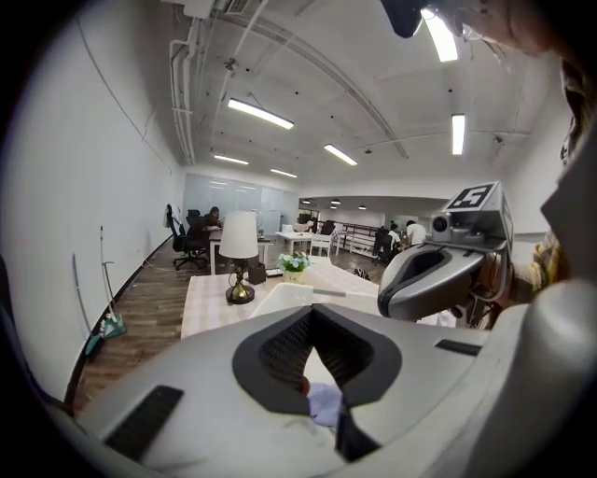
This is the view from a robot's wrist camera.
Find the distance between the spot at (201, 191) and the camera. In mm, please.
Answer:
Roughly 4285 millimeters.
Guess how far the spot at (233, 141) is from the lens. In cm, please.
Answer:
Somewhere near 405.4 centimeters.
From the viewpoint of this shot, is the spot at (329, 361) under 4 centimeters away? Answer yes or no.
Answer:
No
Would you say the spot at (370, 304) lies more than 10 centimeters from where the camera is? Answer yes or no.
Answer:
Yes
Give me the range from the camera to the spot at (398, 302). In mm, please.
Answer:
Looks like 87 millimeters.
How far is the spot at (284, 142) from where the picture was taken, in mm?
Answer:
It's about 4167 millimeters away.
